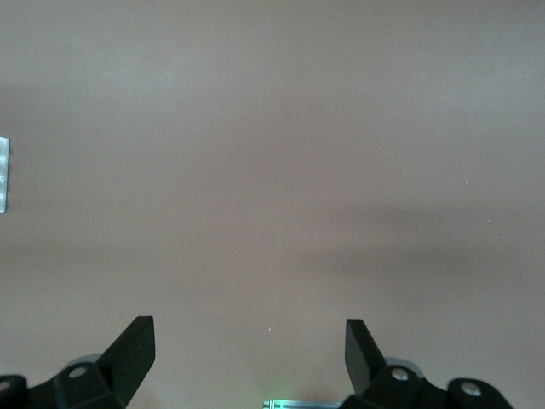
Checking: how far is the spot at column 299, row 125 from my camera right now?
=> approximately 522 mm
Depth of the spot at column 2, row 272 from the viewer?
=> approximately 589 mm
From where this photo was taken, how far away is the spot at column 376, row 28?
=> approximately 487 mm
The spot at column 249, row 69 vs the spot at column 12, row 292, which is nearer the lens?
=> the spot at column 249, row 69
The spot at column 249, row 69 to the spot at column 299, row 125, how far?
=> approximately 114 mm
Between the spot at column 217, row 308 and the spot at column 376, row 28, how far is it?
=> approximately 532 mm
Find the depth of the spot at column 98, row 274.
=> approximately 589 mm
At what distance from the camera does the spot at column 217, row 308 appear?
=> approximately 601 mm
